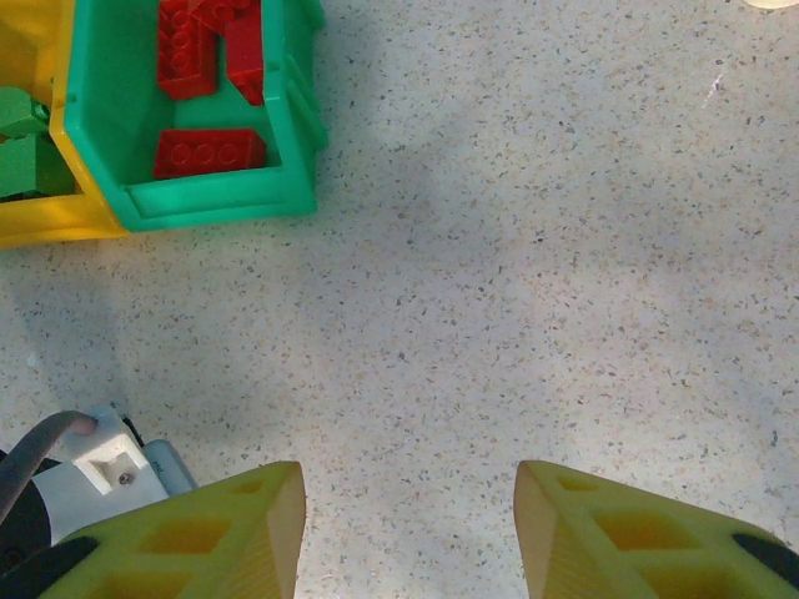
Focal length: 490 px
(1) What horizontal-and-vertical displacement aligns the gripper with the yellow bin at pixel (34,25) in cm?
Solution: 27.0 centimeters left and 9.8 centimeters up
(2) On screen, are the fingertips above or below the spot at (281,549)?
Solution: above
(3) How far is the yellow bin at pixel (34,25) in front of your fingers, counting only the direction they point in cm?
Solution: 33.7 centimeters
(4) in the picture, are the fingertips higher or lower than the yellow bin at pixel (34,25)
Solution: lower
